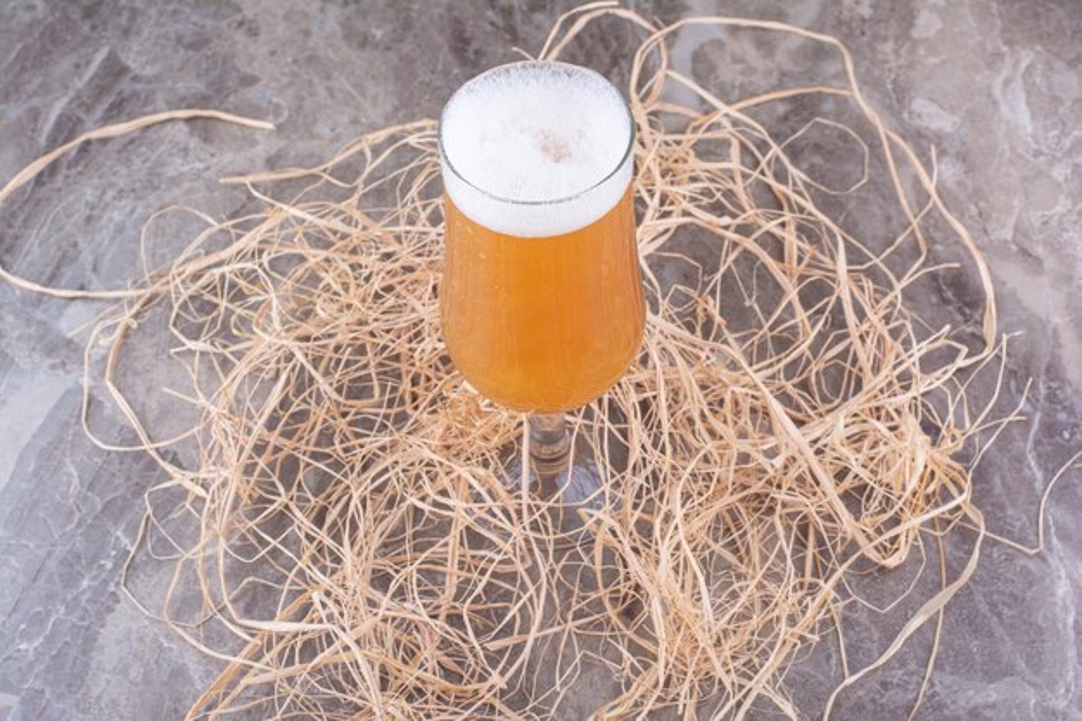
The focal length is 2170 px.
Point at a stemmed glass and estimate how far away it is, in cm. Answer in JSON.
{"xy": [540, 248], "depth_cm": 68.6}
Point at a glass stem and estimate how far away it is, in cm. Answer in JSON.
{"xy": [548, 450], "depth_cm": 81.8}
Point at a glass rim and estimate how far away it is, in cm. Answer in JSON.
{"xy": [547, 201], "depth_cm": 67.2}
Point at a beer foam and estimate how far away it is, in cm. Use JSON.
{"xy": [536, 147], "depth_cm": 70.1}
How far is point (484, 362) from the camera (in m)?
0.738
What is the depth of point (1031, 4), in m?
1.003
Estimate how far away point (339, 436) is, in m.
0.830
